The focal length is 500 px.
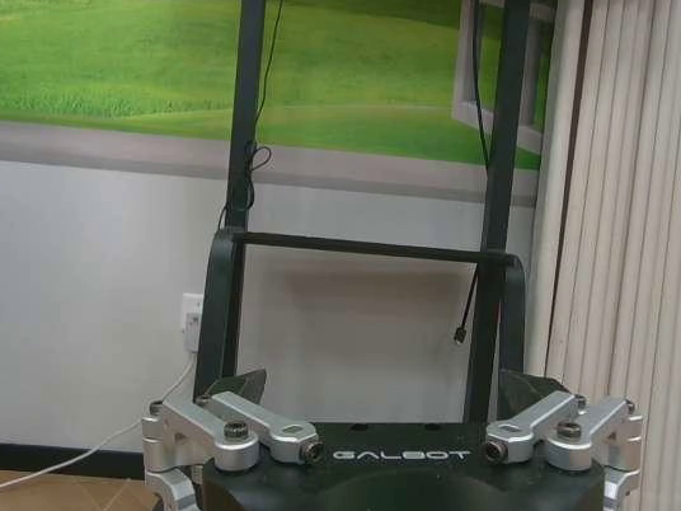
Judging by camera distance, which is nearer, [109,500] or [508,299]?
[508,299]

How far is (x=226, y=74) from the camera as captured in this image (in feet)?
3.575

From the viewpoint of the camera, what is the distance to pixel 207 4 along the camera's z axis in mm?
1082

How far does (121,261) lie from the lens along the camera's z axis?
111.0 cm

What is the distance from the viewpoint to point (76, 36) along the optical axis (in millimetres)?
1085

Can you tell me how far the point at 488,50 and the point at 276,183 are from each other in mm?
549

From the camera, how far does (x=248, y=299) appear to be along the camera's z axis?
111.6 centimetres

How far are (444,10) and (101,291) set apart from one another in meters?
0.975

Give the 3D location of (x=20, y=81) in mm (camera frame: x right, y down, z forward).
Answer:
(-683, -372, 1089)

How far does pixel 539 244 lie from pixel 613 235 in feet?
0.467

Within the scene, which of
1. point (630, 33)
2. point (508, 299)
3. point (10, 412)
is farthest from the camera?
point (10, 412)

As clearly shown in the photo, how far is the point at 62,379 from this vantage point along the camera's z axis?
1123 millimetres

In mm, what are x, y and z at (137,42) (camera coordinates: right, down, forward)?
(-435, -457, 1086)

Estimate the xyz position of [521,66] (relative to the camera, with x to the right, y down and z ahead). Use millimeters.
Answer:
(359, -375, 975)

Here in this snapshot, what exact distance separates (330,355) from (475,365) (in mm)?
320

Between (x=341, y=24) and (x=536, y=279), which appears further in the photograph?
(x=341, y=24)

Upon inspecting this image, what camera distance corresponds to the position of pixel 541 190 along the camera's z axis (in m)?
1.013

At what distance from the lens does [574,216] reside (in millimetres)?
964

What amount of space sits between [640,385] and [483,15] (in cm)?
84.8

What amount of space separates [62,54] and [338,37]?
591 mm

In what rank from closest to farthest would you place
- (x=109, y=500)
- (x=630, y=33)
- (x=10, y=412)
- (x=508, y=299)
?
(x=508, y=299) → (x=630, y=33) → (x=109, y=500) → (x=10, y=412)

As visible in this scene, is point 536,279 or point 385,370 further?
point 385,370

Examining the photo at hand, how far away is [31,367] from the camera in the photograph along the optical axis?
112.2 cm
